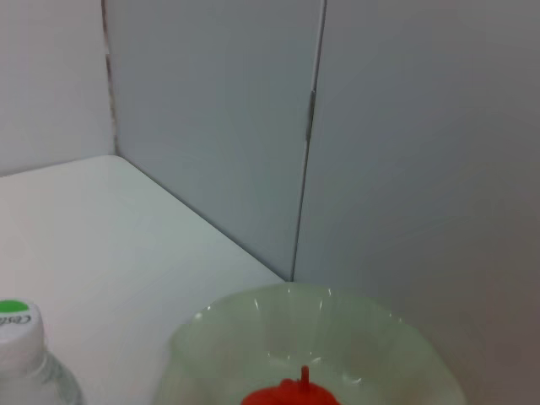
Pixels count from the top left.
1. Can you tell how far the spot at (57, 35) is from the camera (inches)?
26.6 inches.
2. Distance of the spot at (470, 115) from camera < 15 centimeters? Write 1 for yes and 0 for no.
0
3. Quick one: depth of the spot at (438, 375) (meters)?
0.378 meters.
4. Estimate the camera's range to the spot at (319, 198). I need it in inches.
18.6 inches.
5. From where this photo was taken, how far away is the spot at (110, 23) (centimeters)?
69.5 centimeters.
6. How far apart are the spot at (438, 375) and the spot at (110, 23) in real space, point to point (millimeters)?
594 millimeters.
